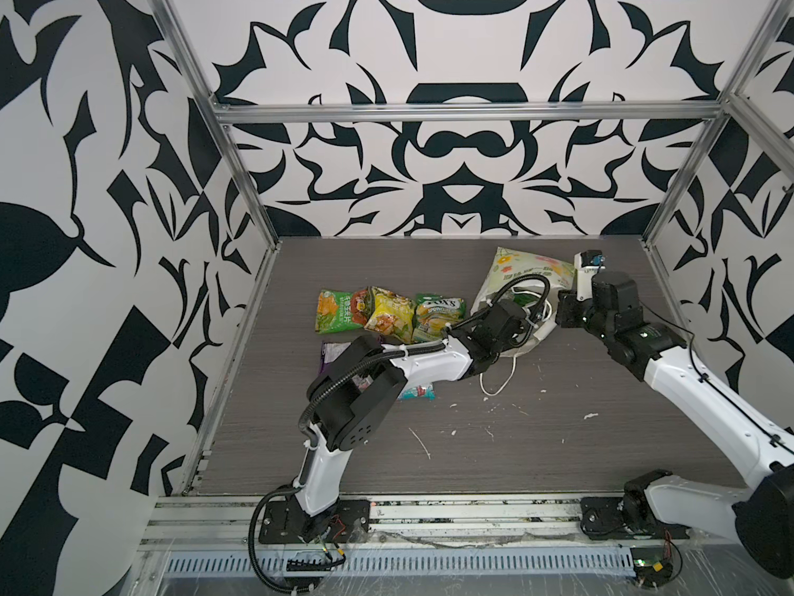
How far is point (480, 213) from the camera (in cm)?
121.4
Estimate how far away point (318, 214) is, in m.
1.212
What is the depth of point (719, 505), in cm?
50.4
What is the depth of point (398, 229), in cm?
126.0
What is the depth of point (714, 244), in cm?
99.2
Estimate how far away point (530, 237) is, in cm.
127.8
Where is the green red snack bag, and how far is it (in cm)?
(338, 311), 102.4 cm
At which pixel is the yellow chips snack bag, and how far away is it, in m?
(392, 314), 0.978 m
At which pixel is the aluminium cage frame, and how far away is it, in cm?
(781, 152), 76.6 cm
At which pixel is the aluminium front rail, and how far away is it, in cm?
(705, 522), 53.6 cm
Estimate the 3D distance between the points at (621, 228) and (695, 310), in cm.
32.0
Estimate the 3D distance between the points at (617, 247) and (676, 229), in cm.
16.3
